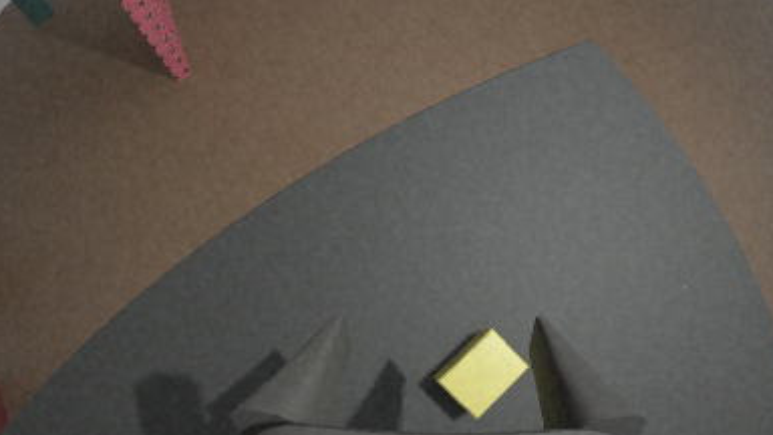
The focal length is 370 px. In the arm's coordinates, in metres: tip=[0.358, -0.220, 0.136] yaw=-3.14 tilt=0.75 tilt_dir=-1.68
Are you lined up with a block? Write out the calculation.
Block: at (482, 373)
Going straight down, the gripper lands at: (423, 332)
Offset right in the image ≈ 0.030 m
Offset up in the image ≈ -0.021 m
Image right, in the arm's axes = (cos(yaw), sin(yaw)) = (cos(-3.14), sin(-3.14)) = (-1.000, -0.002)
Image up, in the arm's axes = (-sin(yaw), cos(yaw)) = (0.002, -1.000)
Move = offset right × image right + offset up × image up = 0.030 × (-1.000, -0.002) + (-0.021) × (0.002, -1.000) = (-0.030, 0.021) m
Target = tip + move = (0.358, -0.220) + (-0.030, 0.021) = (0.328, -0.199) m
Length of the move = √((-0.030)² + 0.021²) = 0.037 m
Lined up (within 0.02 m)? 0.037 ≥ 0.02, so no
